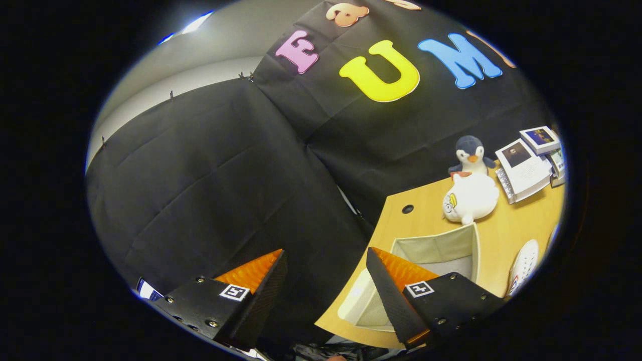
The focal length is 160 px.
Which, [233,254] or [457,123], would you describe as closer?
[457,123]

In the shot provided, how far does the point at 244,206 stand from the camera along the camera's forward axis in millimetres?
724

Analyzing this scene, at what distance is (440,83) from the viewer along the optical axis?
16.75 inches

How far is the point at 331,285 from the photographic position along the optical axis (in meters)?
0.851

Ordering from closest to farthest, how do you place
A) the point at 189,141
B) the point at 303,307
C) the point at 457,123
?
the point at 457,123 → the point at 189,141 → the point at 303,307

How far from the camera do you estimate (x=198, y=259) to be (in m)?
0.517

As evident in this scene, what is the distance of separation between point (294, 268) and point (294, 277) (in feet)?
0.189

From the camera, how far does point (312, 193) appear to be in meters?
0.936

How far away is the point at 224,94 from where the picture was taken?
787 millimetres

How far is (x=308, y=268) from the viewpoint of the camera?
32.16 inches

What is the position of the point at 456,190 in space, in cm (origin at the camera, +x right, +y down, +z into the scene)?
(40.9, 1.4, 39.8)

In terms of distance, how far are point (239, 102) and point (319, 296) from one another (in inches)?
59.17

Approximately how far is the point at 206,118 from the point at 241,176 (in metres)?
0.498

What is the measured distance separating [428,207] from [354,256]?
2.043ft

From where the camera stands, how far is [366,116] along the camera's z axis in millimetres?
740

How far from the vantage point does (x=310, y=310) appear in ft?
2.413

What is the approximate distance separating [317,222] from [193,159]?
2.600ft

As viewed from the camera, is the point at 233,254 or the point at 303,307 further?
the point at 303,307

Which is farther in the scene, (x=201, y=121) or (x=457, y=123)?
(x=201, y=121)

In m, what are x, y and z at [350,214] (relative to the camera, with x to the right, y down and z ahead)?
(0.157, 0.201, 1.027)

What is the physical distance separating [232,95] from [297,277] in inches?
53.87

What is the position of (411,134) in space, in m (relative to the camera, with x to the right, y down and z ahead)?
(0.406, -0.288, 0.672)

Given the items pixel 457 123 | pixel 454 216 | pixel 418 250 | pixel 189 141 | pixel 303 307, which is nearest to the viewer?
pixel 418 250
